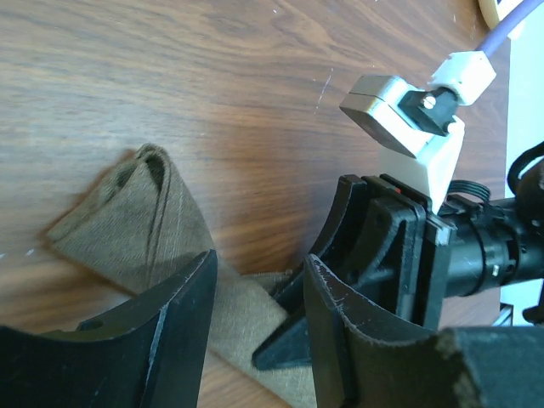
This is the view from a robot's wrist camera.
lateral move to align with the thin olive-brown cloth napkin at (140, 221) (centimeters; count left as positive)	+5.6
forward distance from the gripper tips along the gripper's pointing direction to the thin olive-brown cloth napkin at (140, 221) (centimeters)	1.8
